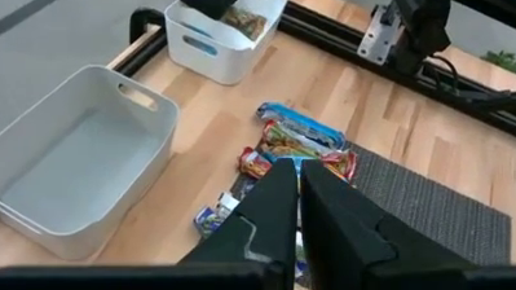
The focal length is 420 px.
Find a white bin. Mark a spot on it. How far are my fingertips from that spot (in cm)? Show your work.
Where the fingertips would meet: pixel (298, 176), depth ≈ 11.0 cm
White bin: pixel (70, 165), depth ≈ 50.3 cm
Forward = object depth - fingertip depth = 50.3 - 11.0 = 39.3 cm
Right of the fingertips ≈ -23.8 cm
Down from the fingertips ≈ 5.5 cm
Straight-line distance = √(forward² + right² + down²) = √(39.3² + (-23.8)² + 5.5²) = 46.3 cm
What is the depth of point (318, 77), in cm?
69.8
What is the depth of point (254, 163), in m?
0.533
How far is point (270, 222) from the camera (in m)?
0.071
